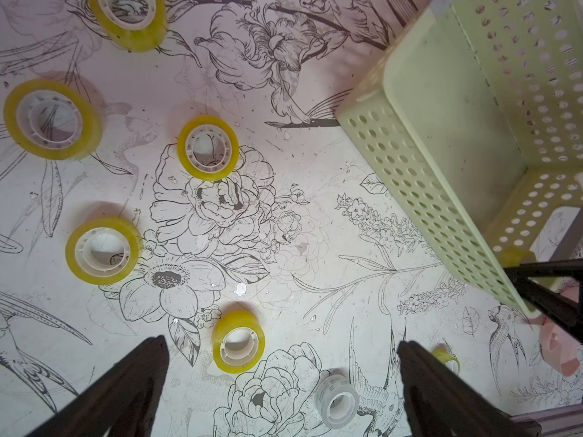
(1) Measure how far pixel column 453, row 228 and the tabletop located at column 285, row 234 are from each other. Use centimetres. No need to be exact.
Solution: Approximately 16cm.
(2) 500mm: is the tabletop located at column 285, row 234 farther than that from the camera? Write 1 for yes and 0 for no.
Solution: 0
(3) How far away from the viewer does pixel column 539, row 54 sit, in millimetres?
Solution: Approximately 250mm.
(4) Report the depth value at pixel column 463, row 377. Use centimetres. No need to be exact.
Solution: Approximately 36cm.
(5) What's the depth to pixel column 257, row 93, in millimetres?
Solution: Approximately 216mm.
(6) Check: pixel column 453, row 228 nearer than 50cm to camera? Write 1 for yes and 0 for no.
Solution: 1
